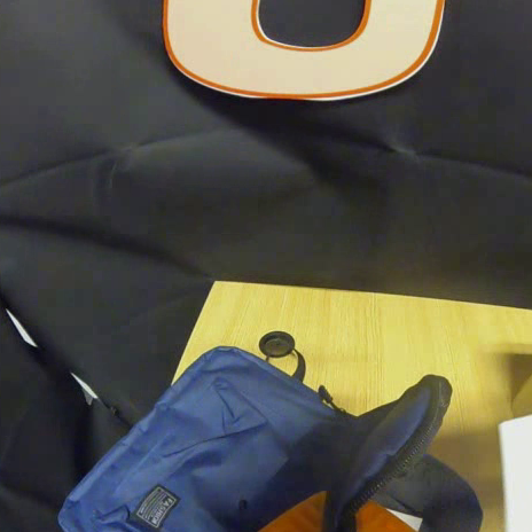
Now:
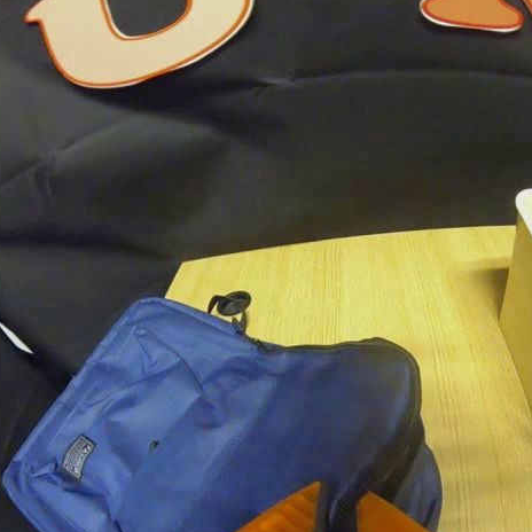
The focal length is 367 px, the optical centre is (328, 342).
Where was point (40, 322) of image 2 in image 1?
[53, 317]
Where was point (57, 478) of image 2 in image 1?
[134, 528]
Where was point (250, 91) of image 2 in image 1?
[371, 150]
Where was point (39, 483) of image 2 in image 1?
[111, 531]
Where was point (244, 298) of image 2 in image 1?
[287, 339]
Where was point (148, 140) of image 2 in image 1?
[240, 163]
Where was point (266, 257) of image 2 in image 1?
[307, 297]
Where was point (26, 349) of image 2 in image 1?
[33, 342]
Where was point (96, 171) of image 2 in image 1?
[168, 179]
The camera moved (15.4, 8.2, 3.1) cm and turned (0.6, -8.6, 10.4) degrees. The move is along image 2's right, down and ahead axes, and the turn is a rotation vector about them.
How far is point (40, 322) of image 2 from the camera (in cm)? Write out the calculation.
Same point in image 1: (53, 317)
Lens distortion: too large to triangulate
Estimated depth ~ 56.2 cm
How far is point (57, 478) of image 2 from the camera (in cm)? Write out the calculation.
Same point in image 1: (134, 528)
Lens distortion: too large to triangulate
Estimated depth ~ 25.5 cm
